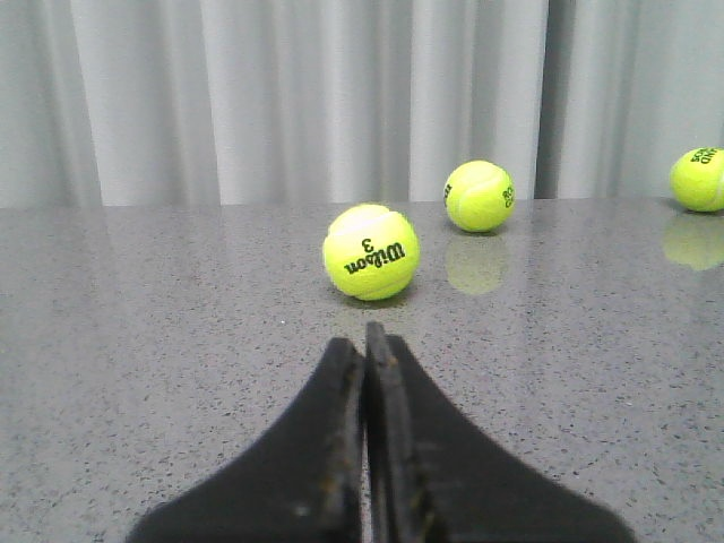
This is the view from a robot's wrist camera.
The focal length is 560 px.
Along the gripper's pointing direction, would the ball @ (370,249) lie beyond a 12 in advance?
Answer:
No.
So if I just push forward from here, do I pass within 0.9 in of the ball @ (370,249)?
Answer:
No.
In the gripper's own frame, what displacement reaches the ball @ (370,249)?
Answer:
0.3 in right; 2.1 in down; 9.4 in forward.
